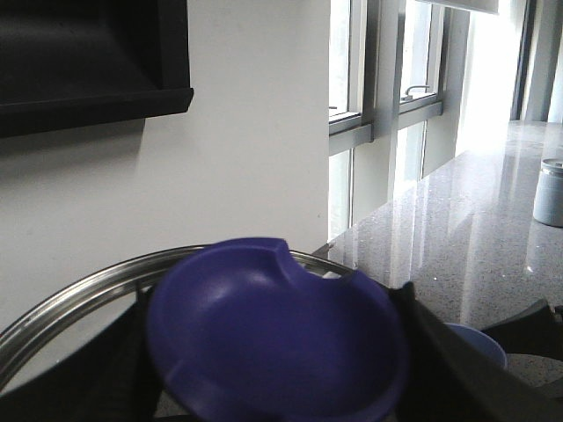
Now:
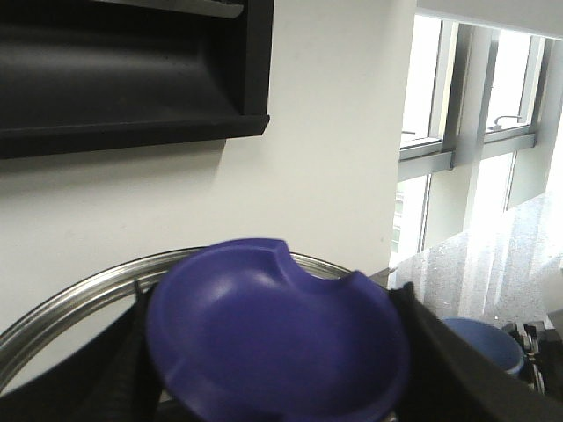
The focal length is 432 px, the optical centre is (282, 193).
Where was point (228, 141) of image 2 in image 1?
[147, 120]
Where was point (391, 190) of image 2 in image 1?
[324, 165]
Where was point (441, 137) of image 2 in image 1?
[359, 111]
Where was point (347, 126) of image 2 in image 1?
[275, 99]
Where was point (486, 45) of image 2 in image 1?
[394, 16]
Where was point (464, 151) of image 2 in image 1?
[382, 123]
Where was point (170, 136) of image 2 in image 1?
[76, 118]
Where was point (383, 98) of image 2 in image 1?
[308, 69]
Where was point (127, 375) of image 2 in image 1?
on the gripper
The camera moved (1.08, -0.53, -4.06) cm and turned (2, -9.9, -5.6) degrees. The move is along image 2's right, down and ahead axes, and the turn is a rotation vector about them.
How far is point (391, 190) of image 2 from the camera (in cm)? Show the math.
Same point in image 1: (324, 165)
Lens distortion: small
Without the rotation = (324, 165) rotated by (-2, 9.9, 5.6) degrees = (403, 188)
Disparity in x = 403 − 391 = 12 px
Pixels from centre = 403 − 282 = 121 px
Depth = (focal length × move right − pixels from centre × move ahead) / disparity = (432 × 1.08 − 121 × (-4.06)) / 12 = (466.56 − (-491.26)) / 12 = 957.82 / 12 = 79.8 cm
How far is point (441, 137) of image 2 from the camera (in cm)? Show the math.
Same point in image 1: (359, 111)
Lens distortion: small
Without the rotation = (359, 111) rotated by (-2, 9.9, 5.6) degrees = (446, 135)
Disparity in x = 446 − 441 = 5 px, too small to triangulate
Estimated depth ≈ 160.9 cm
